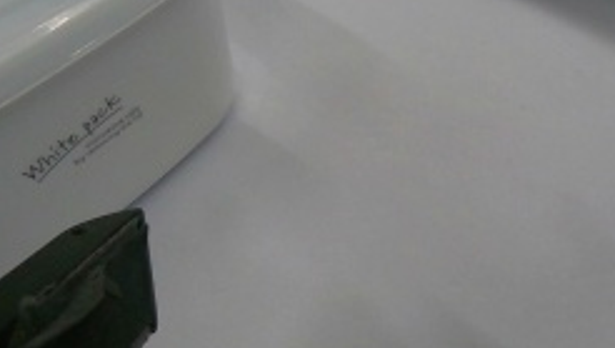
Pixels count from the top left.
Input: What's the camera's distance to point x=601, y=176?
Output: It's roughly 15.8 cm from the lens.
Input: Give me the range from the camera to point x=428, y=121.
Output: That's 17.4 cm.
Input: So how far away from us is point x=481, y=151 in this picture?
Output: Close to 16.6 cm.
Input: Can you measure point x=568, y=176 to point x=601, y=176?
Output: Straight line: 1.0 cm.
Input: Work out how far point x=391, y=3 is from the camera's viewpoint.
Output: About 20.7 cm.
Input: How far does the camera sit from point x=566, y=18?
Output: It's roughly 19.8 cm from the lens.
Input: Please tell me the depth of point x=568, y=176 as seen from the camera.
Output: Maybe 15.9 cm.
